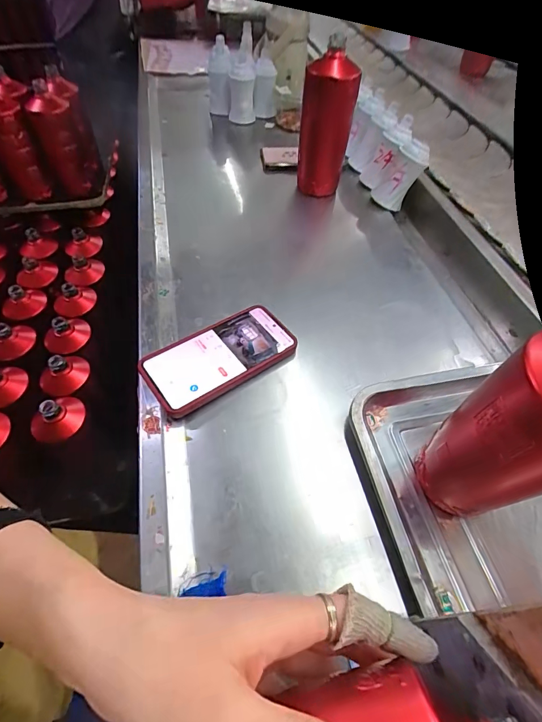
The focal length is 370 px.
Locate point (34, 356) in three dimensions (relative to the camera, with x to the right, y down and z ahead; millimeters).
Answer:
(-496, -9, 784)

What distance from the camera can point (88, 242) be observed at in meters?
0.825

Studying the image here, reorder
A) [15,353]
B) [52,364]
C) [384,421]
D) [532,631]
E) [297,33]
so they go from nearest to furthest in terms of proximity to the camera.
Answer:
[532,631] → [384,421] → [52,364] → [15,353] → [297,33]

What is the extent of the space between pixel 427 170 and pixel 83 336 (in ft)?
2.268

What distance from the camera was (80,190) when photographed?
2.763 ft

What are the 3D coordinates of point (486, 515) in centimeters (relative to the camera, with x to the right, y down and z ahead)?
(19.8, 14.2, 34.3)

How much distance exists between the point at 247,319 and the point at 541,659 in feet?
1.217

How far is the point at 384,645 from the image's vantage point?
19.1 centimetres

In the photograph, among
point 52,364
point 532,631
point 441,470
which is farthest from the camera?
point 52,364

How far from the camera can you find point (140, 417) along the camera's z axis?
37.9cm

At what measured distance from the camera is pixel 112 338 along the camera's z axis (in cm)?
90.8

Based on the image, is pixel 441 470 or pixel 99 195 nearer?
pixel 441 470

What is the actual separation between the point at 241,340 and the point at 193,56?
1192 mm

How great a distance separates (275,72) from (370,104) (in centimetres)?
28.8

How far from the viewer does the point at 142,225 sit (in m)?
0.592

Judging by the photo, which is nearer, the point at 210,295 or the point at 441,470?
the point at 441,470

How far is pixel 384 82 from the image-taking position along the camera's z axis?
0.979 metres

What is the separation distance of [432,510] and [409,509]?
0.070 ft

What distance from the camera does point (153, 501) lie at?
0.328 m

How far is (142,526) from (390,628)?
0.696 feet

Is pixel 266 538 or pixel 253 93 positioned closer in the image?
pixel 266 538

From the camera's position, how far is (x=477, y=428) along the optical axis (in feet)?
0.902

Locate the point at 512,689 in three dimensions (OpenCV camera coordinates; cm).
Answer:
(11.5, 15.6, 17.7)
